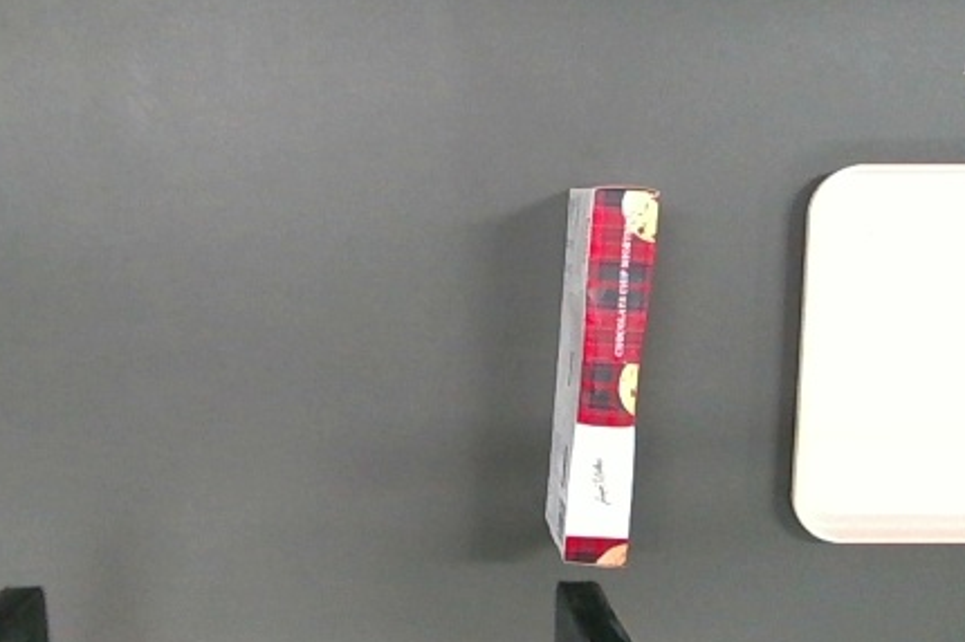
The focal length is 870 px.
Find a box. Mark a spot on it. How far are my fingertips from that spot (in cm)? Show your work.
Where the fingertips would meet: pixel (294, 587), depth ≈ 16.3 cm
Box: pixel (609, 218), depth ≈ 52.0 cm
Forward = object depth - fingertip depth = 52.0 - 16.3 = 35.7 cm
Right of the fingertips ≈ 16.2 cm
Down from the fingertips ≈ -10.6 cm
Distance = √(forward² + right² + down²) = √(35.7² + 16.2² + (-10.6)²) = 40.6 cm
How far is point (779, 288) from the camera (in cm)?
60.6
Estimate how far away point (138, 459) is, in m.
0.63
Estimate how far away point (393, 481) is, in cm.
62.7
